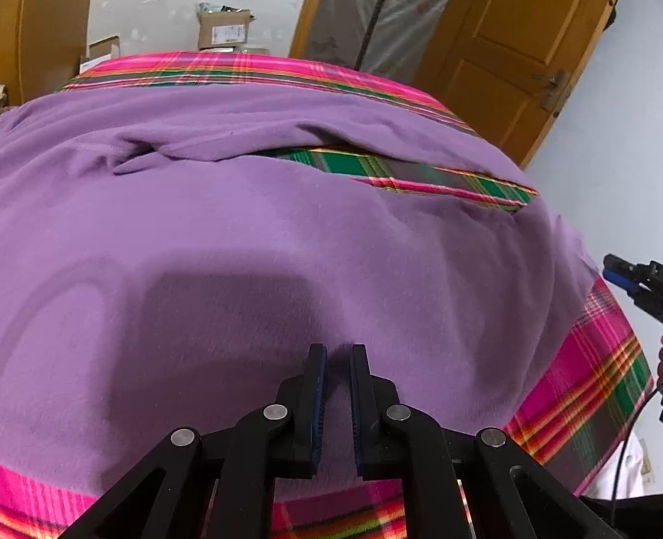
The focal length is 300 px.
Q: Tell me the distance from the camera to the purple garment at (245,241). Give it in m. Just the number.
A: 0.150
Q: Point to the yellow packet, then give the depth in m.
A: not in view
Q: Can you tell how far the spot at (162,158) is from the camera? Give it in m. Just the number.
A: 0.180
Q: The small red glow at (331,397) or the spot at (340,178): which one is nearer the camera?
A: no small red glow in view
